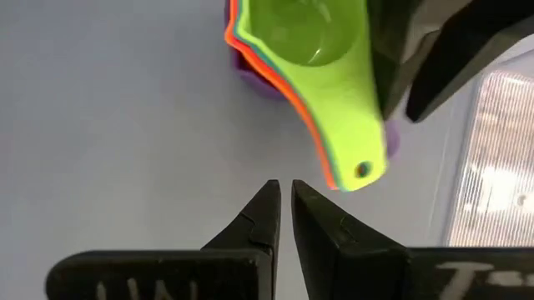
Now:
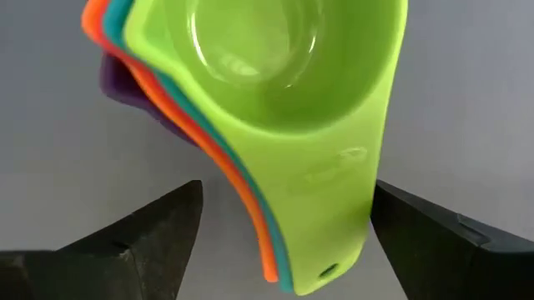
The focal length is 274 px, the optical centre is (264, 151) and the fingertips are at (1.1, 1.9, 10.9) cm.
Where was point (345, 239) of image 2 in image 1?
[365, 135]
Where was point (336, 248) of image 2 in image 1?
[361, 146]
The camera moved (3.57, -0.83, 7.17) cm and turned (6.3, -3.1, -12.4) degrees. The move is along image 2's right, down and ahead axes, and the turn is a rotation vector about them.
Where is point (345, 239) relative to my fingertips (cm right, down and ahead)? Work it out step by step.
Match in image 1: (365, 135)
Lens distortion: small
Without the rotation = (365, 135) rotated by (-6.3, 3.1, 12.4) degrees = (380, 189)
Parallax in y = 189 − 239 = -50 px
Pixels from centre = 189 − 151 = 38 px
Depth = (focal length × move down − pixels from centre × move ahead) ÷ parallax = (274 × (-0.83) − 38 × 7.17) ÷ (-50) = (-227.42 − 272.46) ÷ (-50) = -499.88 ÷ (-50) = 10.0 cm
Right of the camera = (x − centre x) × depth ÷ focal length = (345 − 264) × 10.0 ÷ 274 = 3.0 cm
Down from the camera = (y − centre y) × depth ÷ focal length = (239 − 151) × 10.0 ÷ 274 = 3.2 cm
Offset = (right, down, depth) − fingertips = (3.0, 3.2, 10.0) − (1.1, 1.9, 10.9) = (1.9, 1.3, -0.9) cm
Between the fingers? yes
